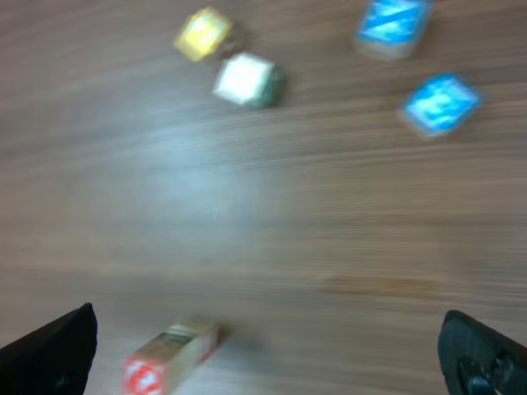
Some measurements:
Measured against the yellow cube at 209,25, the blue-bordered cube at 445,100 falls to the right in the image.
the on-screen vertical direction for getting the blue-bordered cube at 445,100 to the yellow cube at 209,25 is up
